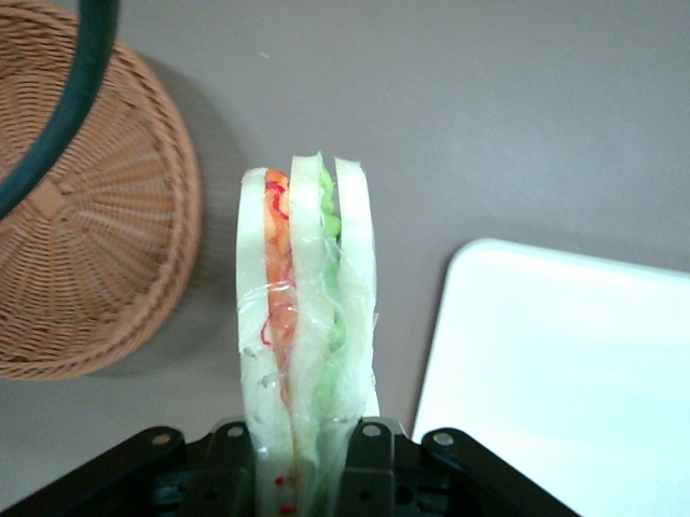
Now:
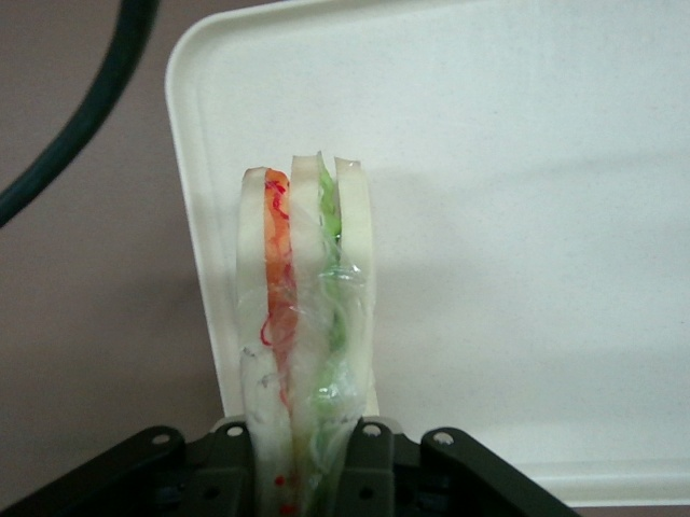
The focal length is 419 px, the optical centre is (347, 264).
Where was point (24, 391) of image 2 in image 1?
hidden
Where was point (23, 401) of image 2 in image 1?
hidden
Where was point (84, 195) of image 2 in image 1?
hidden
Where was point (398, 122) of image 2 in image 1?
[564, 319]
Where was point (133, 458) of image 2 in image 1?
on the gripper
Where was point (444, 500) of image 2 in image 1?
on the gripper
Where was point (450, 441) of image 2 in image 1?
on the gripper
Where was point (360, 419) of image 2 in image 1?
on the gripper
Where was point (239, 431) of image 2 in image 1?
on the gripper
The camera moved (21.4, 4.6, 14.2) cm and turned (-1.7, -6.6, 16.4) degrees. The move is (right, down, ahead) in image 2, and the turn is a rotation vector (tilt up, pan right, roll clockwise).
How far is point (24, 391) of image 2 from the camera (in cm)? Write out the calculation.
In image 1: hidden, so can't triangulate
Depth by eye ≈ 26.0 cm
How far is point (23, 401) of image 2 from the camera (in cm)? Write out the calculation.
In image 1: hidden, so can't triangulate
Depth by eye ≈ 26.1 cm
